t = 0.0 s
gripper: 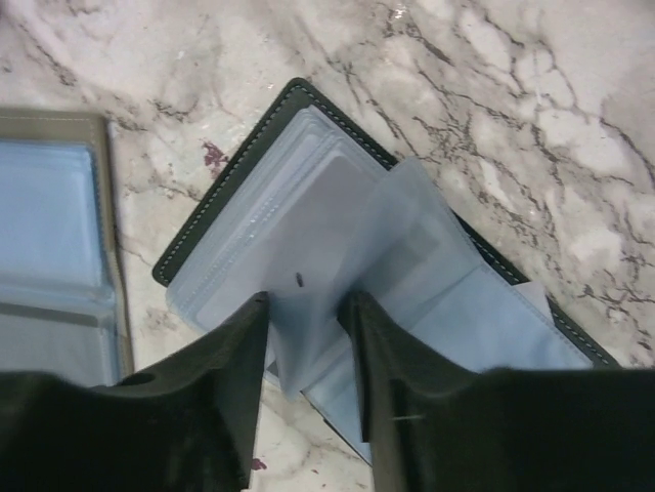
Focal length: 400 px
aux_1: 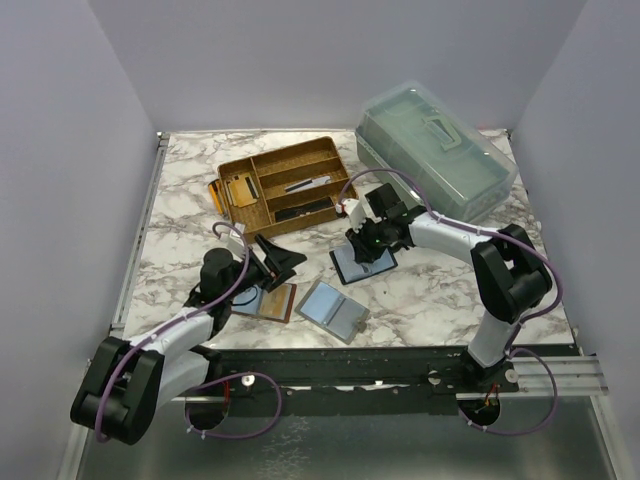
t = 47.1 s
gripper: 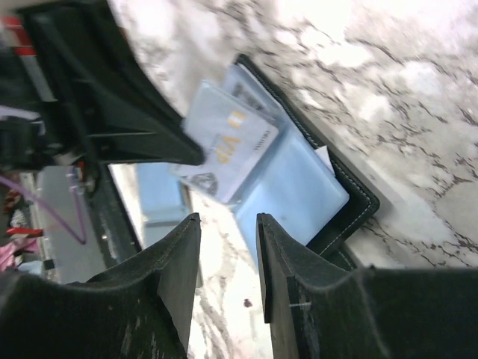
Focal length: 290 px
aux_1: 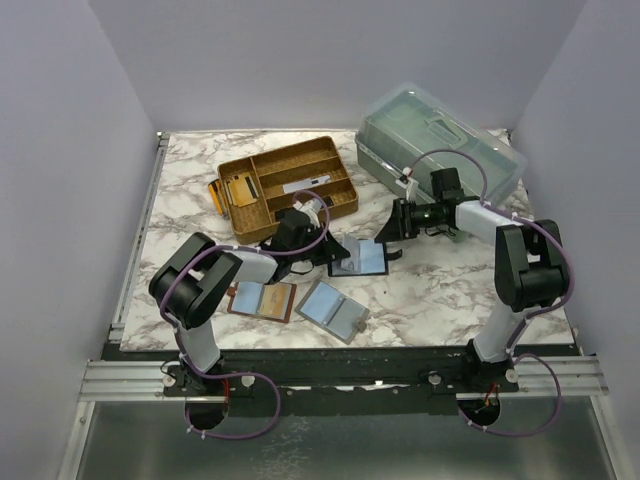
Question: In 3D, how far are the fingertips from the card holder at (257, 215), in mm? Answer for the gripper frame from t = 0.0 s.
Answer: Distance is 38 mm.

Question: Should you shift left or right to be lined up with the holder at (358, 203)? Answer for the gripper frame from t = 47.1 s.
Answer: Looks like right.

